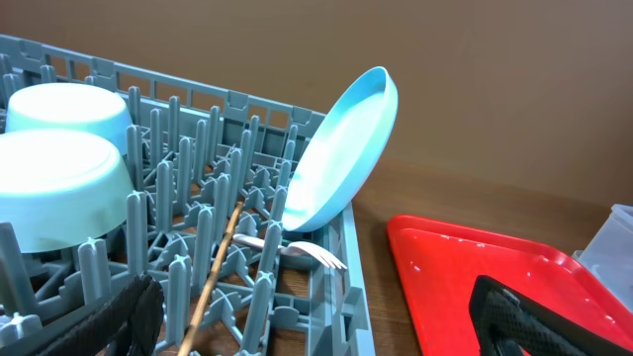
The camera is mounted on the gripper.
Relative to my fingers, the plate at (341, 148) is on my right.
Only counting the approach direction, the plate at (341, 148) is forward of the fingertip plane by 26.4 centimetres.
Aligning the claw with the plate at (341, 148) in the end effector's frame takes 2.6 centimetres to the right and 5.5 centimetres down.
